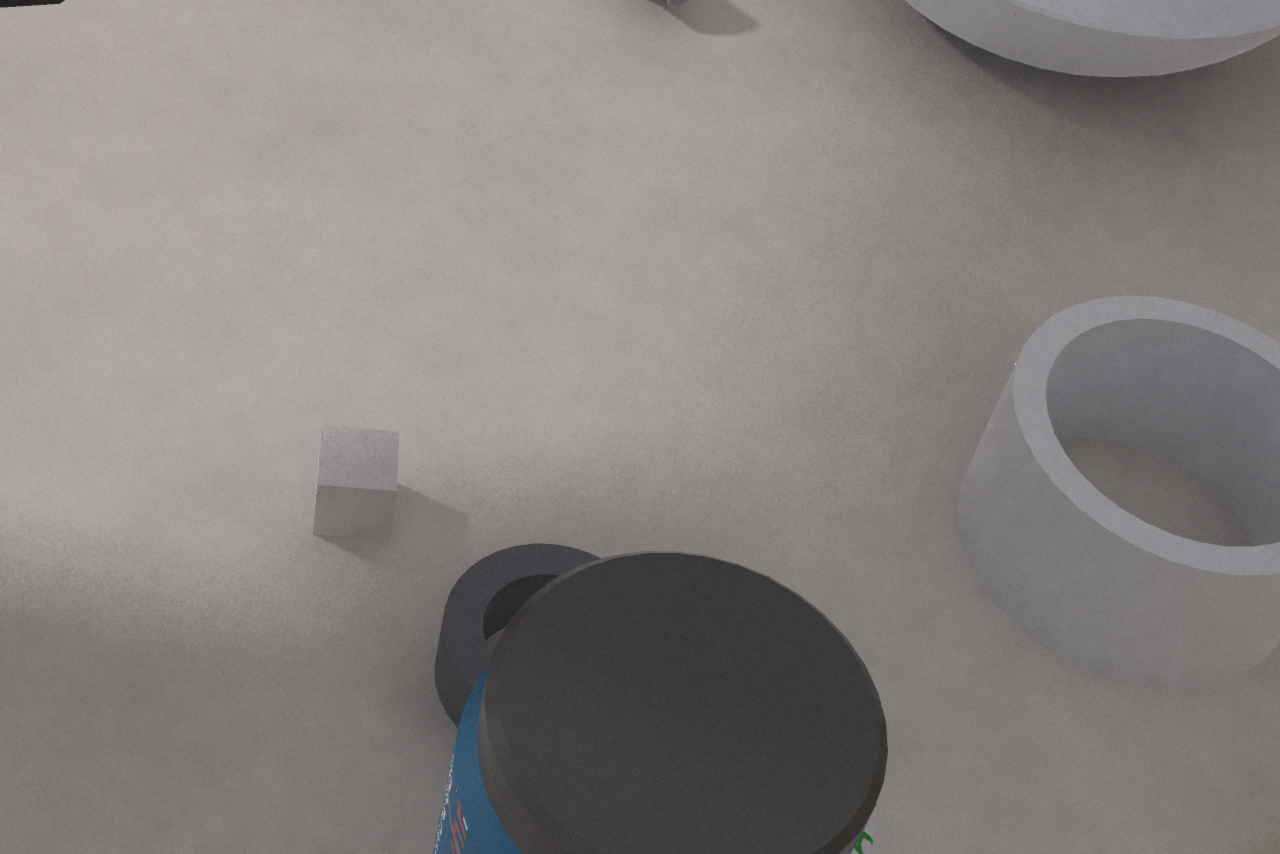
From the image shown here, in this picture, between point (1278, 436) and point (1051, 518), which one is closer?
point (1051, 518)

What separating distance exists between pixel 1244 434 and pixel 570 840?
0.984ft

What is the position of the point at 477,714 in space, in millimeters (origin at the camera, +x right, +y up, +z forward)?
(-28, -49, 345)

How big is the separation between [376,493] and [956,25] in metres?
0.268

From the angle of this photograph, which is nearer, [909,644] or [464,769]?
[464,769]

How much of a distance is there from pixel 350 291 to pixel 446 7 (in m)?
0.134

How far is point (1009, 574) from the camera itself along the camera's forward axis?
1.693 ft

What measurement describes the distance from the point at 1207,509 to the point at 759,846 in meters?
0.283

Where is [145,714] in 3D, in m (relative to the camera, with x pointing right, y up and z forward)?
(-0.111, -0.065, 0.459)

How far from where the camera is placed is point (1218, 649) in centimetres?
50.5

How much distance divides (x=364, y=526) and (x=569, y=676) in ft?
0.582

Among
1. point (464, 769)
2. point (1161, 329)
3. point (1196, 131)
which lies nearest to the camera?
point (464, 769)

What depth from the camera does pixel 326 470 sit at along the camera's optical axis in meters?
0.491

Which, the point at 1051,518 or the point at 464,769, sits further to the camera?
the point at 1051,518

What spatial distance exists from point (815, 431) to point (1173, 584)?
11.1cm

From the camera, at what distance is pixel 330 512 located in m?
0.495

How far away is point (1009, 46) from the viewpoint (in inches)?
25.22

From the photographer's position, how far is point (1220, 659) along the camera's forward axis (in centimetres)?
51.0

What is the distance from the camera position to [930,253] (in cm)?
61.2

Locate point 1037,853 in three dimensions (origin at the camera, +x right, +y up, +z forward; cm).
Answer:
(9.3, -10.0, 47.7)

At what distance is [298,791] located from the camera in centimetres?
45.3

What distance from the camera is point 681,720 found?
0.331 meters

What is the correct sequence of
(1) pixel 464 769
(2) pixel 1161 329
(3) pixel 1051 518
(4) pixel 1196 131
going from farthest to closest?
(4) pixel 1196 131 → (2) pixel 1161 329 → (3) pixel 1051 518 → (1) pixel 464 769
